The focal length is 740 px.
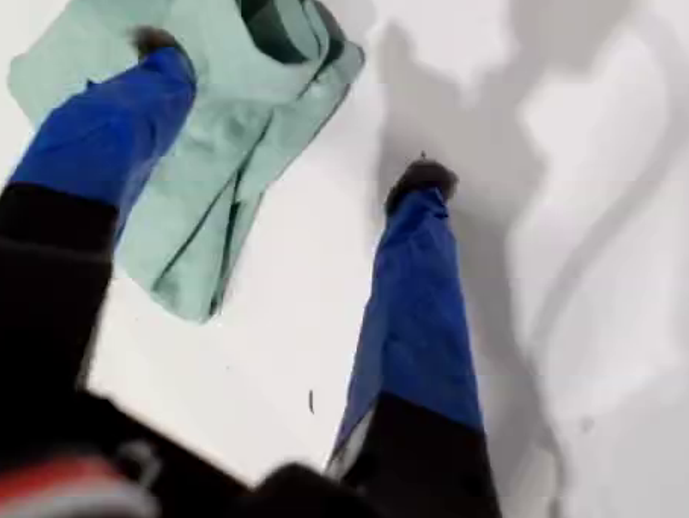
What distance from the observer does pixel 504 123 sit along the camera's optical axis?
0.33 m

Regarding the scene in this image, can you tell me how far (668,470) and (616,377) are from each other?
4.5cm

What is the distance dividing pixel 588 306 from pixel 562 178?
0.06m

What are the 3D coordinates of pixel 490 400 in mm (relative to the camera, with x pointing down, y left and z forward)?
(66, -68, 346)

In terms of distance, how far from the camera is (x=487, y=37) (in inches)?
12.57

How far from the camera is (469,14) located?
1.033ft

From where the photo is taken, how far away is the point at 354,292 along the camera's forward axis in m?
0.36

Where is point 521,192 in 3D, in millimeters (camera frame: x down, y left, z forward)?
(-30, -79, 329)

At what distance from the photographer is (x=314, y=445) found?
1.277 feet

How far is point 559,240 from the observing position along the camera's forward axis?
326 millimetres

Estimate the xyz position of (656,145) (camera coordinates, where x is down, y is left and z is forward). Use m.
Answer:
(-0.047, -0.128, 0.299)

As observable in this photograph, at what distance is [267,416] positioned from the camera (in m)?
0.40

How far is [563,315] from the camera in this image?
1.085ft

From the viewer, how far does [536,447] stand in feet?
1.13

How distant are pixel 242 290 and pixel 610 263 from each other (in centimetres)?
18.6

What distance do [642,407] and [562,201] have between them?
0.10 meters

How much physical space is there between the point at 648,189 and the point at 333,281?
0.15 m

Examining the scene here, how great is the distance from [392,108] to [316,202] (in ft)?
0.20
